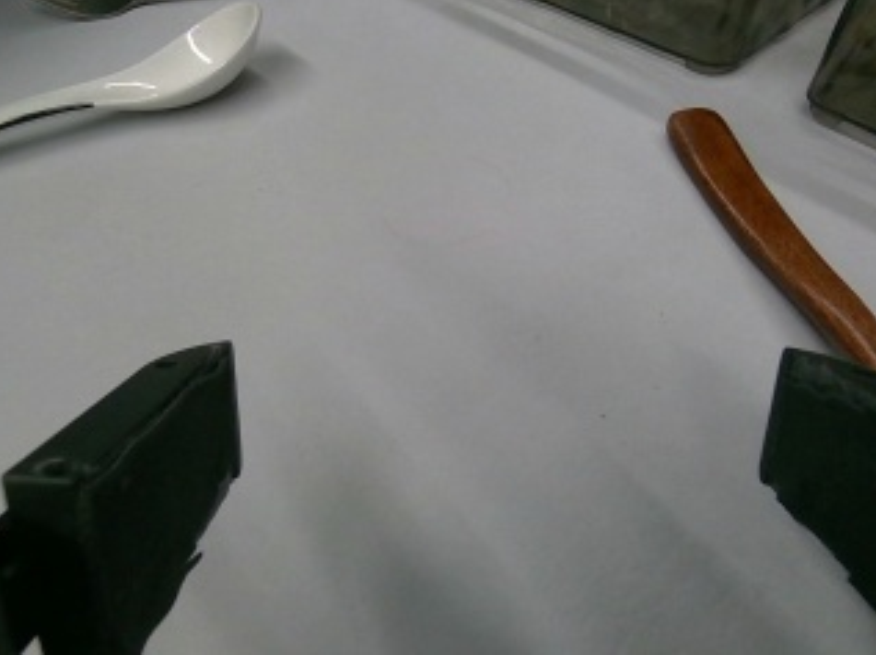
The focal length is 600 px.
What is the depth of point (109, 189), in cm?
20.0
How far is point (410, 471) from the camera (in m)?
0.13
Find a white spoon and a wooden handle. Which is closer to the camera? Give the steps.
White spoon: at (197, 64), depth ≈ 21.6 cm
Wooden handle: at (769, 239), depth ≈ 14.9 cm
Compare the depths: 14.9 < 21.6
Answer: wooden handle
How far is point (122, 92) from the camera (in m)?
0.22
